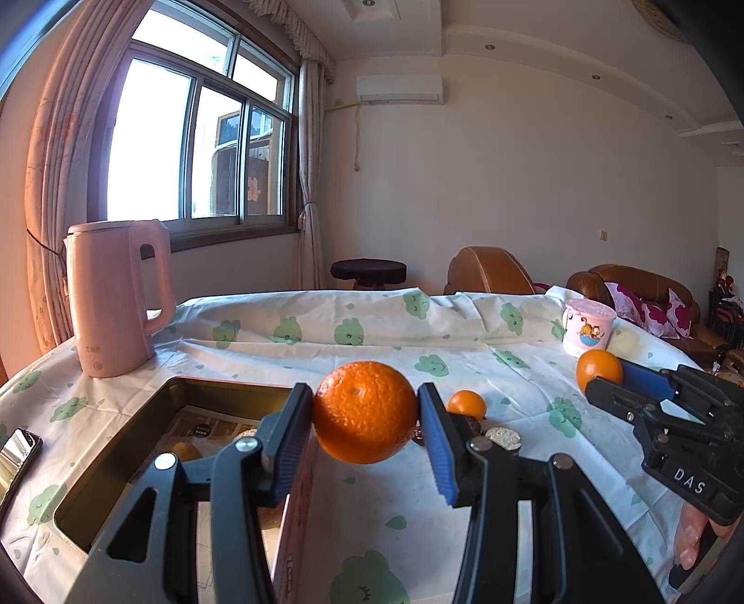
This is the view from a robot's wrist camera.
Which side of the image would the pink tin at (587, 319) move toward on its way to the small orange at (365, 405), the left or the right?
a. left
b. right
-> a.
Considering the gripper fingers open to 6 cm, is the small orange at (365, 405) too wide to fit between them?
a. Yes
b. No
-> b.
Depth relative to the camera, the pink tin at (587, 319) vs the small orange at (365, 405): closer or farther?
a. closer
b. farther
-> b.
